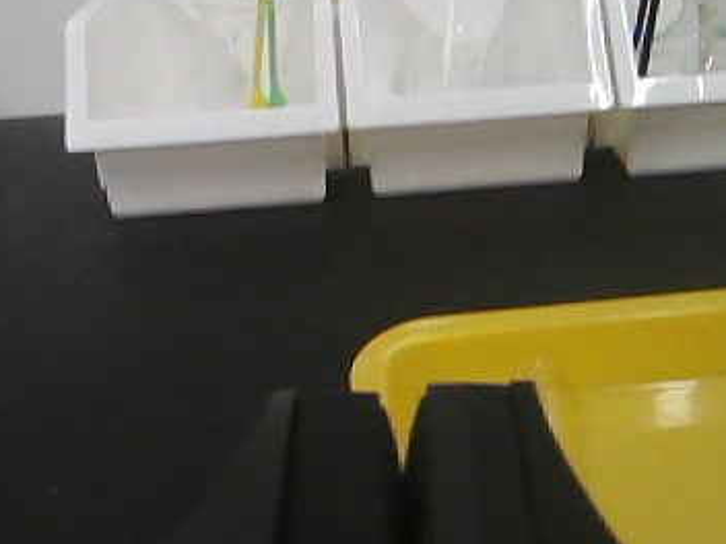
Query: Compute the depth of the spot at pixel x=625, y=400 in camera coordinates. Measure in millimetres. Digits only.
Result: 418
Query: The spot at pixel x=161, y=89 vs the spot at pixel x=209, y=514: is the first one nearer the camera? Reply YES or NO.
Result: NO
Query: What's the z-distance of the spot at pixel x=592, y=102 from the camera, in millimetres? Digits only.
Result: 569
